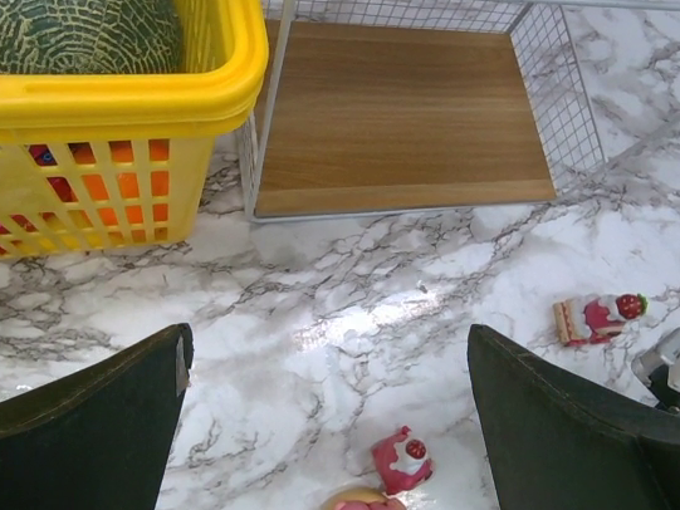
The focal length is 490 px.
Q1. How far is the spot at (412, 314) from me, looking through this camera?
A1. Its depth is about 0.418m.

Q2. Work out how far the spot at (245, 180) is from the camera's viewpoint.
A2. 0.402m from the camera.

Q3. Which object, the spot at (194, 40) or the spot at (201, 496), has more distance to the camera?
A3. Probably the spot at (201, 496).

Q4. Measure how much further back the spot at (585, 194) is relative to the spot at (322, 454).
A4. Around 0.136m deeper.

